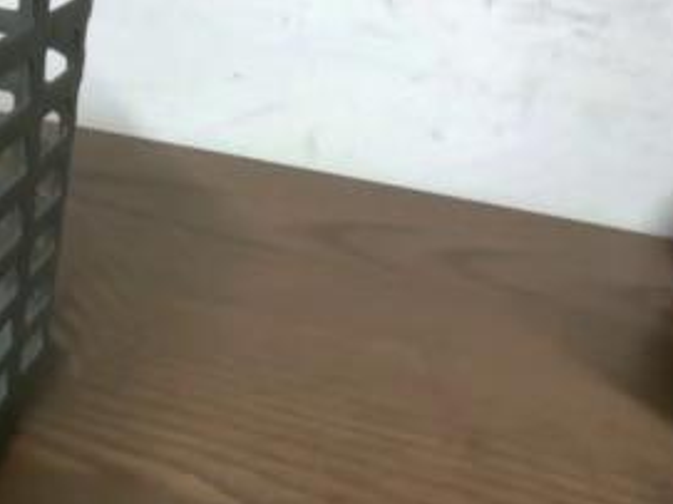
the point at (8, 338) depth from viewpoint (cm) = 26
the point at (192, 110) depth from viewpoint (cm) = 61
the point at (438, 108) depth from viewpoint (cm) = 60
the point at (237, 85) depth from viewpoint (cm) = 60
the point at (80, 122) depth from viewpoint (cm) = 63
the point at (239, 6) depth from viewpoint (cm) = 58
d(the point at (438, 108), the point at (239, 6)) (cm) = 16
